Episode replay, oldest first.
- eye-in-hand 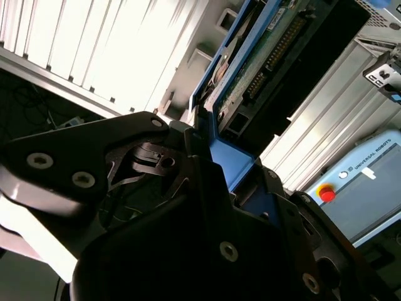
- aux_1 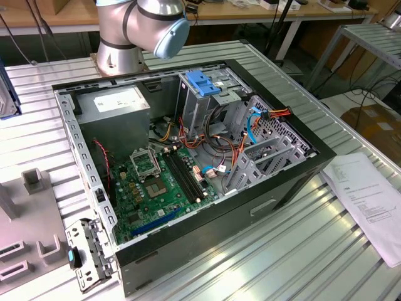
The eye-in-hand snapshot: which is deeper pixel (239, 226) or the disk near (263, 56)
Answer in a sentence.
It's the disk near (263, 56).
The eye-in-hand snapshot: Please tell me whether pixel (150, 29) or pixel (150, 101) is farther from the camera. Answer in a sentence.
Pixel (150, 101) lies farther out.
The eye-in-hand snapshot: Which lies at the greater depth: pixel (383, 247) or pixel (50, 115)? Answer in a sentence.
Pixel (383, 247) is further away.
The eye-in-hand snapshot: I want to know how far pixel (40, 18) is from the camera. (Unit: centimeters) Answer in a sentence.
Its depth is about 39.5 centimeters.
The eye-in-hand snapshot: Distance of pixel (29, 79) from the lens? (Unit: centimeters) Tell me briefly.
About 44.1 centimeters.
